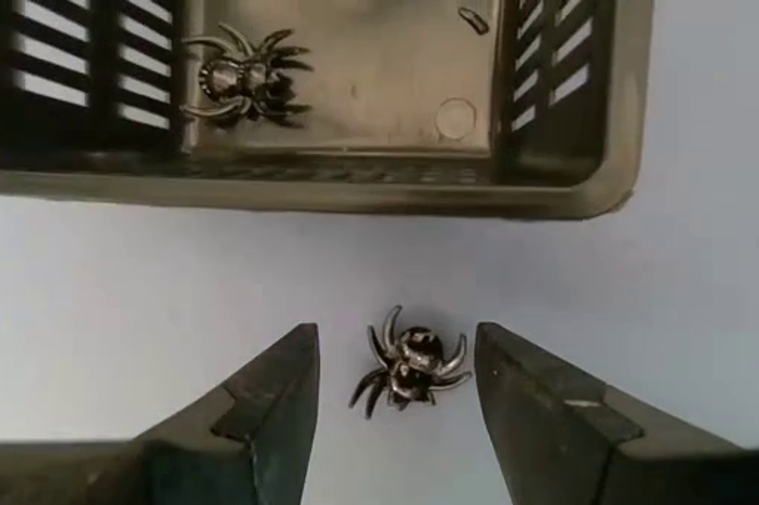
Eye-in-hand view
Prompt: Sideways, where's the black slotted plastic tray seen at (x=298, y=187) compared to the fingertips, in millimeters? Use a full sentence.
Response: In the left-right direction, the black slotted plastic tray seen at (x=298, y=187) is displaced from the claw by 19 mm to the left.

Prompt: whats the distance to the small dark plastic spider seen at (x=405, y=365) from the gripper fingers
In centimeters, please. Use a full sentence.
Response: The separation between the fingertips and the small dark plastic spider seen at (x=405, y=365) measures 1.9 cm.

